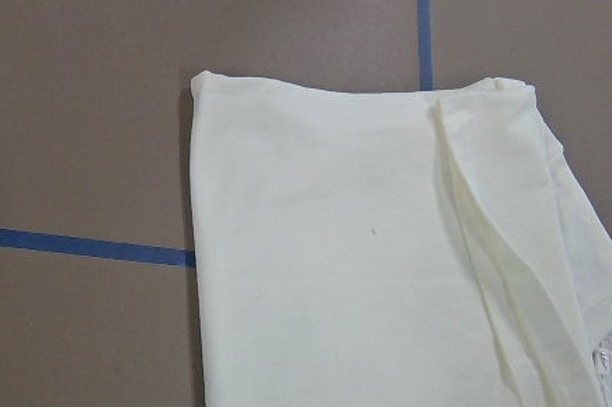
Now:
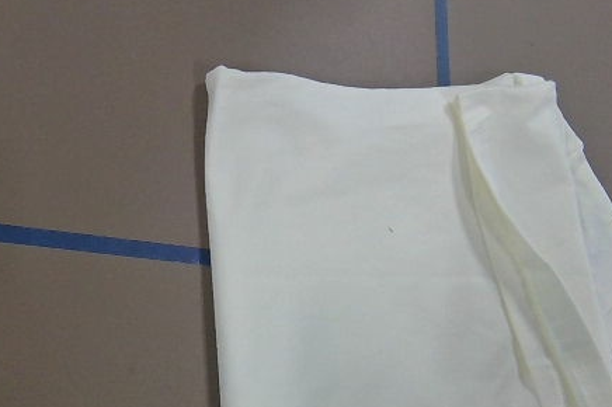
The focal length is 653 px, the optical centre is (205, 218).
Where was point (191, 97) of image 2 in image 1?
[177, 101]
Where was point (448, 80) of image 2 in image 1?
[431, 85]
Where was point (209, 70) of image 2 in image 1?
[194, 76]
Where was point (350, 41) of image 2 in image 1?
[333, 46]
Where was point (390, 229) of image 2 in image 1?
[373, 231]
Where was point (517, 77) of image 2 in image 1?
[498, 82]
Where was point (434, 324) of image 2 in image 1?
[416, 325]
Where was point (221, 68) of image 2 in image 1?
[205, 73]
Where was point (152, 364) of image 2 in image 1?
[138, 365]
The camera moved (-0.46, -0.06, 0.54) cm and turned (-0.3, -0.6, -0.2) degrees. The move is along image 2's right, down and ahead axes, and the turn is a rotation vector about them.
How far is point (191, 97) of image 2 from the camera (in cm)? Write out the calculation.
Same point in image 1: (177, 101)
Lens distortion: small
Corrected for the turn = (177, 101) rotated by (0.3, 0.6, 0.2) degrees = (184, 97)
Disparity in x = 184 - 191 = -7 px, too small to triangulate
Estimated depth: about 40.2 cm
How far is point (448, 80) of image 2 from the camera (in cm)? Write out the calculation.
Same point in image 1: (431, 85)
Lens distortion: small
Corrected for the turn = (431, 85) rotated by (0.3, 0.6, 0.2) degrees = (439, 82)
Disparity in x = 439 - 448 = -9 px, too small to triangulate
Estimated depth: about 45.2 cm
